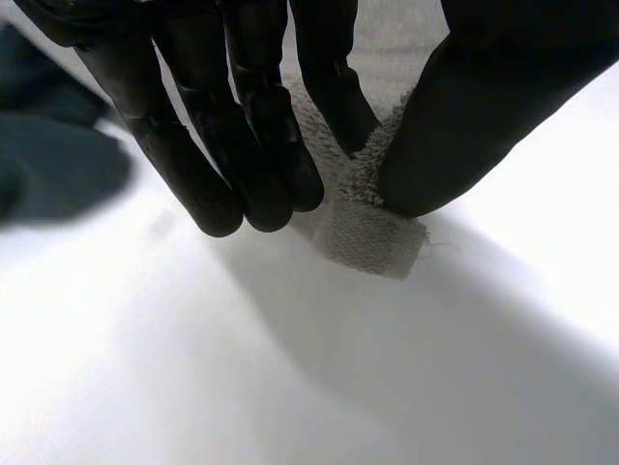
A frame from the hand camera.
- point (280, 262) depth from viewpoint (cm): 20.3
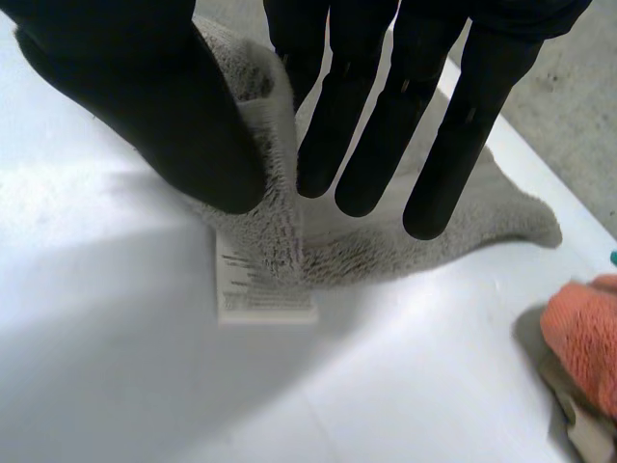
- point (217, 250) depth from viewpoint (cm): 14.9
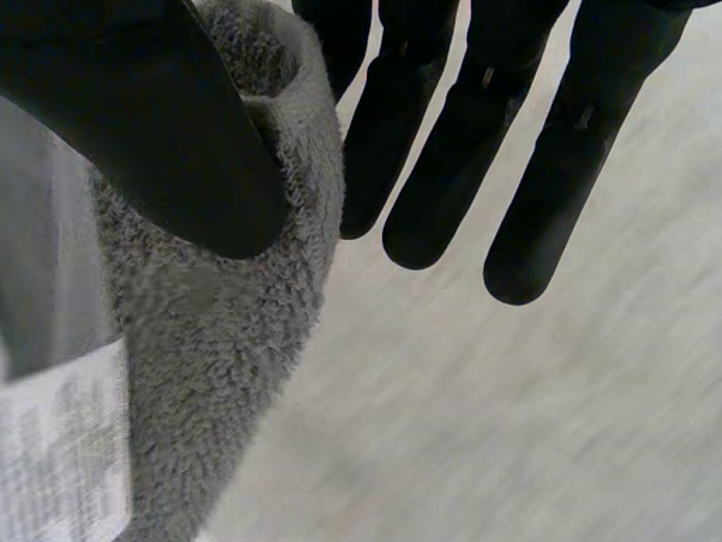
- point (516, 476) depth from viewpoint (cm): 52.0
